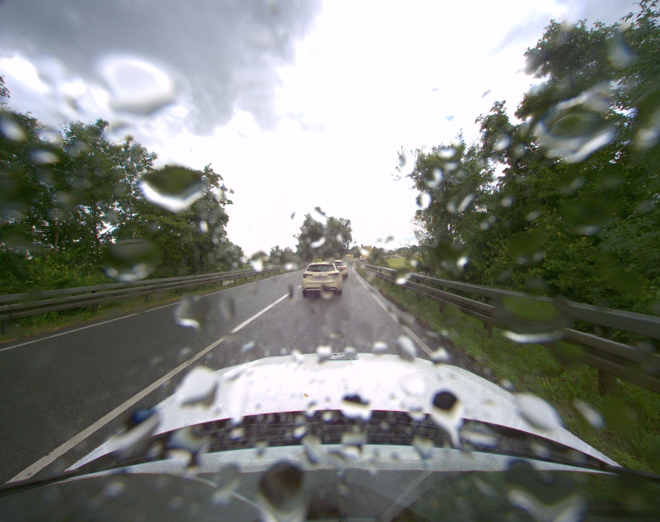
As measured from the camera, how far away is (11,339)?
202 inches

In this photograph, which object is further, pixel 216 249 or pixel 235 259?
pixel 235 259

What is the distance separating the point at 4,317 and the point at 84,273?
613 centimetres

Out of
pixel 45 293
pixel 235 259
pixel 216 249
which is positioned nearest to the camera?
pixel 45 293

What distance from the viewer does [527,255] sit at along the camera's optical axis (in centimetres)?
645

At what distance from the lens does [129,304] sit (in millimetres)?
9664

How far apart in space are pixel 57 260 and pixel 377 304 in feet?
38.7

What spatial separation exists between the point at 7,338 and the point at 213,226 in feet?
43.7

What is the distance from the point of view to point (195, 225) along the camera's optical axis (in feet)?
56.2

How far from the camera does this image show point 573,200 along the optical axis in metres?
5.71

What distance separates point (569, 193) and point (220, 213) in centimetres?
1717

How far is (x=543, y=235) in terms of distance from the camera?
5.91 metres

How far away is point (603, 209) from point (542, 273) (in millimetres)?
1660

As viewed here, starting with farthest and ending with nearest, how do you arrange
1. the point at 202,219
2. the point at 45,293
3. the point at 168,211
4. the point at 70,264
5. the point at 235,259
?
the point at 235,259 → the point at 202,219 → the point at 168,211 → the point at 70,264 → the point at 45,293

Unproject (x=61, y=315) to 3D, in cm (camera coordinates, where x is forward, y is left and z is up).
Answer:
(783, 866, -176)

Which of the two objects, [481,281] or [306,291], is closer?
[481,281]

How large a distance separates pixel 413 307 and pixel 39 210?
45.7 feet

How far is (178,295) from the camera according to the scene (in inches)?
468

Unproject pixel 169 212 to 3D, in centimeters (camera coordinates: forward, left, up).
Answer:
(1468, 979, 278)

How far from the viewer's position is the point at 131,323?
20.7 ft

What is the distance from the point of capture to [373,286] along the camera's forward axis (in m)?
13.8

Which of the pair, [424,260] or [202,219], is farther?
[202,219]

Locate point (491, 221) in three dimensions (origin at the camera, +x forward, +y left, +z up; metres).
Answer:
(8.62, -5.47, 1.32)
